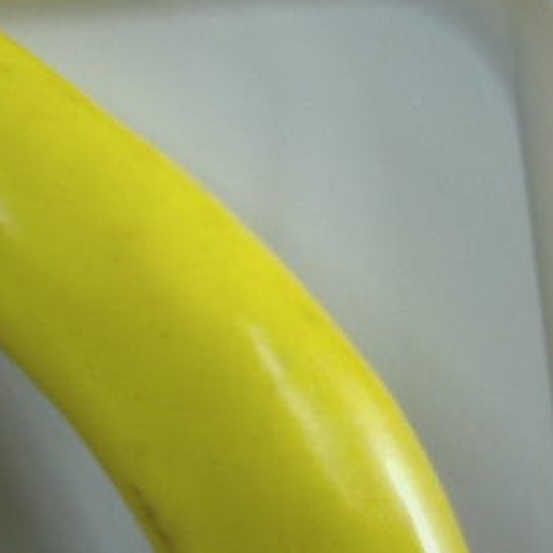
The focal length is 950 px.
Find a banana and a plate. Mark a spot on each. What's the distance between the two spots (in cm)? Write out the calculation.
Banana: at (284, 492), depth ≈ 11.5 cm
Plate: at (370, 74), depth ≈ 18.3 cm
Offset in the image plane ≈ 6.2 cm
Depth offset = 18.3 − 11.5 = 6.8 cm
Distance = √(offset in the image plane² + depth offset²) = √(6.2² + 6.8²) = 9.2 cm
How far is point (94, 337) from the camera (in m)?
0.12
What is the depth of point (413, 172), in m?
0.18
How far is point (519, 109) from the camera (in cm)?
18.3
